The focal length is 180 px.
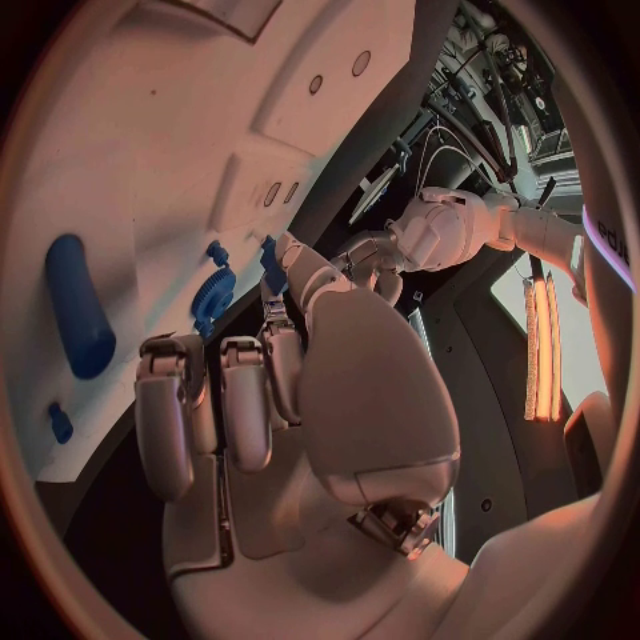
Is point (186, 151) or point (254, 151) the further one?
point (254, 151)

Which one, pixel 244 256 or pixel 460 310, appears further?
pixel 460 310

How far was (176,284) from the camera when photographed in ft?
0.403

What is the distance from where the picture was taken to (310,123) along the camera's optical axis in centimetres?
11.0

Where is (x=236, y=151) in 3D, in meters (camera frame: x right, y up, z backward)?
(-0.050, 0.086, -0.089)

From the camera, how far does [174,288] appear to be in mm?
121

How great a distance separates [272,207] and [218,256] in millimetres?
74

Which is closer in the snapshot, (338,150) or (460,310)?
(338,150)

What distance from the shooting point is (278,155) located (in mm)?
123

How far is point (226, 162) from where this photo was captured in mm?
88

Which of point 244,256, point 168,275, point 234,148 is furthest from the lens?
point 244,256

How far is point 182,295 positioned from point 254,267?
0.153m

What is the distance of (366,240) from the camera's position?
244 millimetres

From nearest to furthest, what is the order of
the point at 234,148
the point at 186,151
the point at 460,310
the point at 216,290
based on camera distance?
the point at 186,151, the point at 234,148, the point at 216,290, the point at 460,310

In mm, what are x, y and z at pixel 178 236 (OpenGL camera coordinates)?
(-90, 44, -93)

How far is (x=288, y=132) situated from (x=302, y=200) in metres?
0.154

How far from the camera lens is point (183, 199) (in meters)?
0.079

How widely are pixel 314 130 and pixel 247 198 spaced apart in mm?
74

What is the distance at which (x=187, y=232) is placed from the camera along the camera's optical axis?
10.0 centimetres

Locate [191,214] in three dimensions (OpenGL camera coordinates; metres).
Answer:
(-0.079, 0.055, -0.092)

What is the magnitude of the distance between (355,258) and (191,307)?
8.74 inches

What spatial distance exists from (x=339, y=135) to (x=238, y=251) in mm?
162

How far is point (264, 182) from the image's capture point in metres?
0.129
